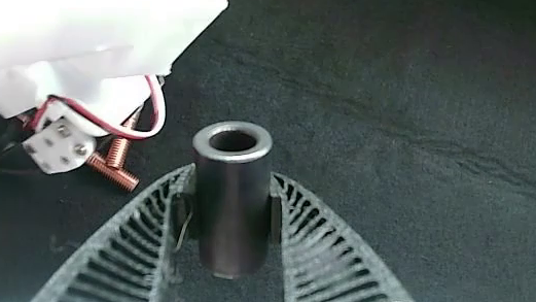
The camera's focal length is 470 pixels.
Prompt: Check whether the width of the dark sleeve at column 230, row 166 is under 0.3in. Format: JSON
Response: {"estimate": false}

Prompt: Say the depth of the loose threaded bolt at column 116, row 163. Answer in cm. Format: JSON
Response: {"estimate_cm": 28.4}

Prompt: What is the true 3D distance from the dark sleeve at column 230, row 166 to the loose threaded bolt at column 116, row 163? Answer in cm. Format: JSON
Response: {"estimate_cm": 18.7}

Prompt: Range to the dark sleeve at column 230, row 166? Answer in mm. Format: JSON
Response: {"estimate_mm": 113}

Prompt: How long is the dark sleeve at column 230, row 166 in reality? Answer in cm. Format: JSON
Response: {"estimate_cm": 4.3}

